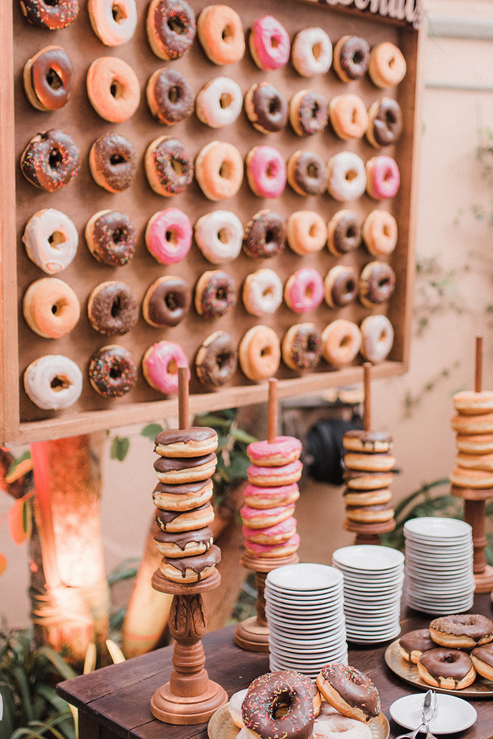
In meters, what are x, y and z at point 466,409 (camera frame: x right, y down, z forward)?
(0.60, 0.11, 2.17)

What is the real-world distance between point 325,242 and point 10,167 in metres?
0.99

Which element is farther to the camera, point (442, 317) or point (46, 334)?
point (442, 317)

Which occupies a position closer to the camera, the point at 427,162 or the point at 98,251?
the point at 98,251

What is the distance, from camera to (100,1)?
1.75 m

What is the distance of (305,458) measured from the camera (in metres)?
3.42

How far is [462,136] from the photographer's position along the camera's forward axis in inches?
154

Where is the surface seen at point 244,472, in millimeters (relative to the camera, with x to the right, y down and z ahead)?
(-5, 341, 2683)

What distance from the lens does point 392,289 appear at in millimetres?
2522

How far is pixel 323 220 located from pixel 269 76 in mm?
419

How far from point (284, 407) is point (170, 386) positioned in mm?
1535

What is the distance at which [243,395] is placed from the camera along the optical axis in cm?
215

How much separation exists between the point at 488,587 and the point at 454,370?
2061mm

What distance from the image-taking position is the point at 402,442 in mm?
4005

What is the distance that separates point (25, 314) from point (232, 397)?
24.3 inches

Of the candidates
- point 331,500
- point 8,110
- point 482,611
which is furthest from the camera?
point 331,500

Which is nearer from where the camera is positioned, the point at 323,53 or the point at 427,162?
the point at 323,53

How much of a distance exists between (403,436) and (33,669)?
2.11m

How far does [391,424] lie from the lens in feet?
13.0

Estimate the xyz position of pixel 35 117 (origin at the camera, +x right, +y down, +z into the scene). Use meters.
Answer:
(-0.44, -0.53, 1.72)

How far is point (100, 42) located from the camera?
180 centimetres

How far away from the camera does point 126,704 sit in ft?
5.12

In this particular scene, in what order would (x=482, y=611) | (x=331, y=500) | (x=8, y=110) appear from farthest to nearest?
(x=331, y=500) → (x=482, y=611) → (x=8, y=110)
